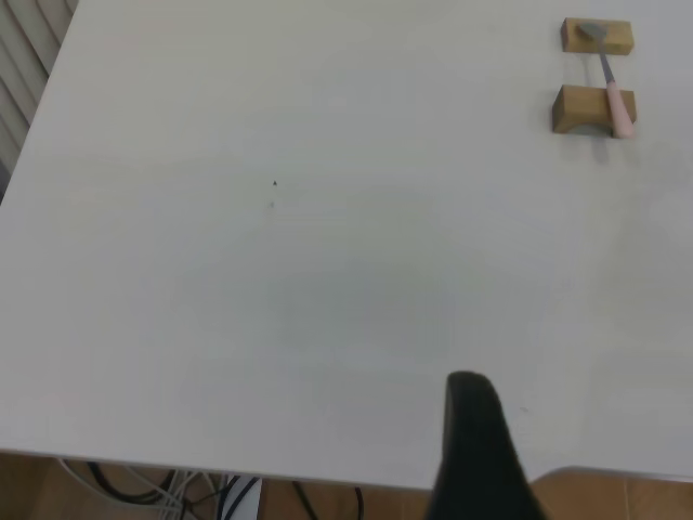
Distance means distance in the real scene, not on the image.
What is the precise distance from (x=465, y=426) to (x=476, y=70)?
0.56 metres

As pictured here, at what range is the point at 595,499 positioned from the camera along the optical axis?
136.1 cm

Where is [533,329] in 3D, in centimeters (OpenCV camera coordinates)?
(13.4, 4.7, 49.8)

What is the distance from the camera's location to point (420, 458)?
45.5cm

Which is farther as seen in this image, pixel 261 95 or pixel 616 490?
pixel 616 490

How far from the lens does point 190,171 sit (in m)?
0.56

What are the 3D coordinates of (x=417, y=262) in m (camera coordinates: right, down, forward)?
(0.050, -0.004, 0.523)

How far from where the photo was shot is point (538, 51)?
24.63 inches

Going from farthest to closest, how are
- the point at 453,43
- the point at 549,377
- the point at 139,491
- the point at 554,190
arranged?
the point at 139,491 > the point at 453,43 > the point at 554,190 > the point at 549,377

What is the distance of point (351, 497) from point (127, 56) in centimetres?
99.4

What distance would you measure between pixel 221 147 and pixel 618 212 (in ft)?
1.10

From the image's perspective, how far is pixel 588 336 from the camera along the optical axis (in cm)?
49.6

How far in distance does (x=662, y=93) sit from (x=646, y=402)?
0.29m

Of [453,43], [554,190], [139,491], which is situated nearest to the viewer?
[554,190]

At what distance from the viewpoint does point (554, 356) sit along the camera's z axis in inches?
19.21

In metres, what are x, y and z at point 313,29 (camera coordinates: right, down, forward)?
(-0.038, -0.227, 0.634)

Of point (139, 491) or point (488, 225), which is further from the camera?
point (139, 491)

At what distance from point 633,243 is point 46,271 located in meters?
0.46

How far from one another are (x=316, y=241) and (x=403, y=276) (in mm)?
75

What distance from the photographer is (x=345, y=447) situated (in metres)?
0.46

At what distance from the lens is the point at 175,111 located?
1.929ft

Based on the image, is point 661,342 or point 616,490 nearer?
point 661,342

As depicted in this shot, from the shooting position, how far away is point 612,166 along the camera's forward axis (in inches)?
22.30
